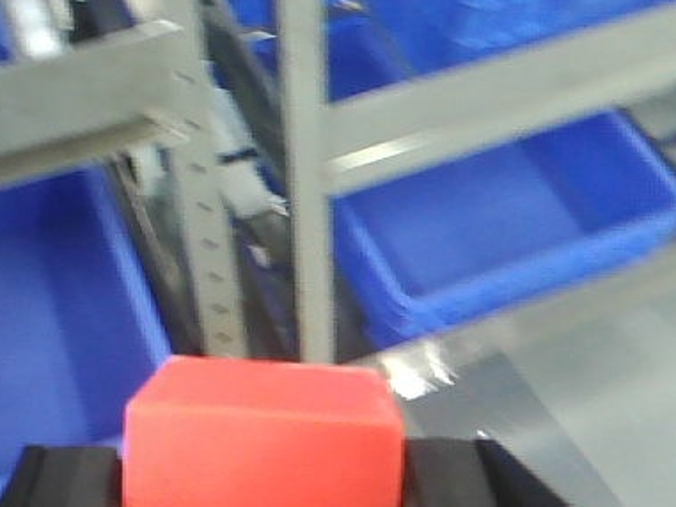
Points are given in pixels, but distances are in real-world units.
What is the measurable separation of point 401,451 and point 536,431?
1294mm

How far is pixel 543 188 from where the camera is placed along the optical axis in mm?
1251

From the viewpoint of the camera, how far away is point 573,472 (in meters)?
1.333

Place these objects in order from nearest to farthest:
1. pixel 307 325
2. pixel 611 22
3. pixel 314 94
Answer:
1. pixel 314 94
2. pixel 307 325
3. pixel 611 22

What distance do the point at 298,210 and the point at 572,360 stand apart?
75.8 cm

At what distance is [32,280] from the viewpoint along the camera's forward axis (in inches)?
42.65

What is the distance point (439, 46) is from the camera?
2.954 ft

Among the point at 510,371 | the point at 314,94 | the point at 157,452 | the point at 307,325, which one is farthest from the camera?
the point at 510,371

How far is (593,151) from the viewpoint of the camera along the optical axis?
3.967 ft

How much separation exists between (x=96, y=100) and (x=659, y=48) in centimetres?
59.4

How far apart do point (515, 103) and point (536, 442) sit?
25.30 inches

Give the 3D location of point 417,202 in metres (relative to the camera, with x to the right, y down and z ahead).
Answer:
(0.108, -0.068, 1.205)

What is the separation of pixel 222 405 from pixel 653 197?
1.150m

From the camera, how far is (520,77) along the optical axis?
875 mm

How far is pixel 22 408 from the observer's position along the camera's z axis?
96.5cm

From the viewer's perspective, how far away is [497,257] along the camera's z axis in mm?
1179

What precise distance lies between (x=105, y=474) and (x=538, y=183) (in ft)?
3.892

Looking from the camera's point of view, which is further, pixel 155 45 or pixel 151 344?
pixel 151 344

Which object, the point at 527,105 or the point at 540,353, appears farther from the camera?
the point at 540,353

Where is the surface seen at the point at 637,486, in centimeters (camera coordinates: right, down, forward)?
(42.7, 33.6, 130.4)

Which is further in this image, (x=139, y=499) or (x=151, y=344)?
(x=151, y=344)

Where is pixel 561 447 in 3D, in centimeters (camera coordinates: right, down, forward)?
(32.8, 28.8, 132.9)

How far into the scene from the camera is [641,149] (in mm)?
1159
